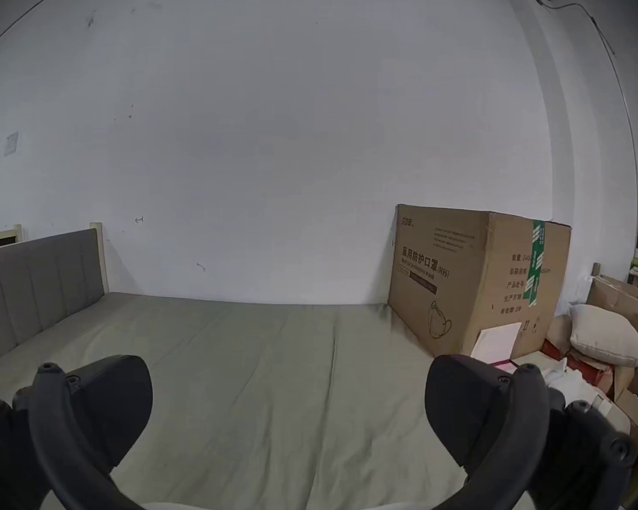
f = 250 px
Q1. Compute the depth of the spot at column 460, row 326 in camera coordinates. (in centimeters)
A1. 66 cm

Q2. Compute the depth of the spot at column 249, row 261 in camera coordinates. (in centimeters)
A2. 110 cm

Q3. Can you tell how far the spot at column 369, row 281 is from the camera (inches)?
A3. 47 in

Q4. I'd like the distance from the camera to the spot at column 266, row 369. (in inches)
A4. 26 in

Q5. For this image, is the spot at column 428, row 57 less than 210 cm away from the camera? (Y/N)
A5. Y

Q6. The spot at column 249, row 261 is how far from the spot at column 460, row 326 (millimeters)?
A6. 886 mm

